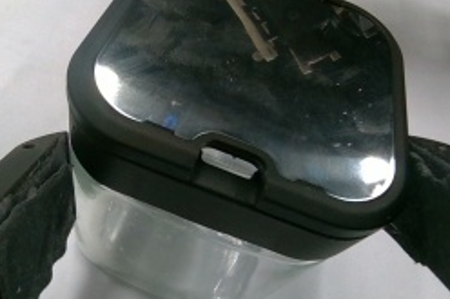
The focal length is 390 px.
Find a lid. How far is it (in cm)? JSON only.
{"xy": [242, 69], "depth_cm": 8.8}
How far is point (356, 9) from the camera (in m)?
0.11
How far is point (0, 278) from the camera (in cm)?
6.5
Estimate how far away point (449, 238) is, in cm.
7.4
